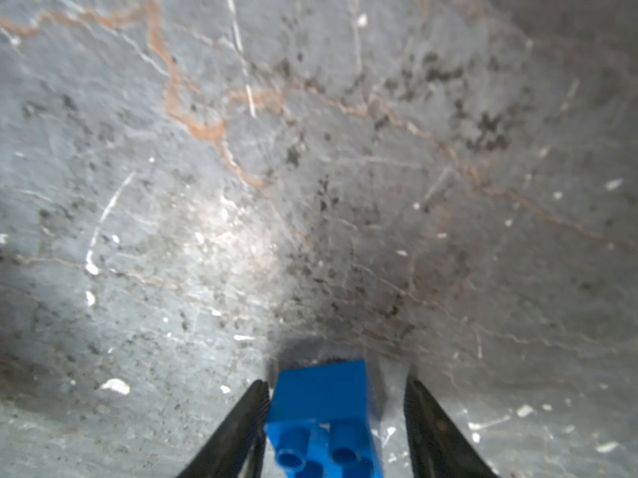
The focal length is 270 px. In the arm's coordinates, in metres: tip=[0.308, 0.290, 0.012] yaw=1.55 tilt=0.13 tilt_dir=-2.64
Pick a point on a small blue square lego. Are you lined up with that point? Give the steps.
Small blue square lego: at (320, 419)
Going straight down, the gripper lands at: (342, 392)
Gap right in the picture ≈ -0.006 m
Gap up in the picture ≈ 0.003 m
Picture right, in the arm's axes = (cos(yaw), sin(yaw)) = (cos(1.55), sin(1.55)) = (0.021, 1.000)
Picture up, in the arm's axes = (-sin(yaw), cos(yaw)) = (-1.000, 0.021)
Move = gap right × picture right + gap up × picture up = -0.006 × (0.021, 1.000) + 0.003 × (-1.000, 0.021) = (-0.003, -0.006) m
Target = tip + move = (0.308, 0.290) + (-0.003, -0.006) = (0.305, 0.284) m
Distance to move = √((-0.003)² + (-0.006)²) = 0.007 m
Lined up (within 0.02 m)? 0.007 < 0.02, so yes
